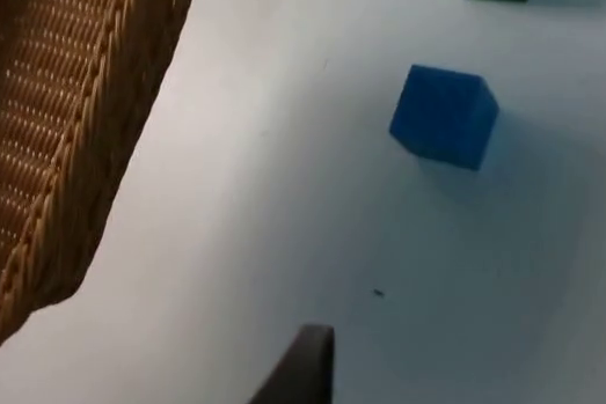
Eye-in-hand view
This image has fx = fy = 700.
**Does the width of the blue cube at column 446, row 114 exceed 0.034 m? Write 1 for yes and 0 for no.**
1

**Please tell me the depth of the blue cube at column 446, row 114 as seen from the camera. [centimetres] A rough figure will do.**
Somewhere near 44 cm.

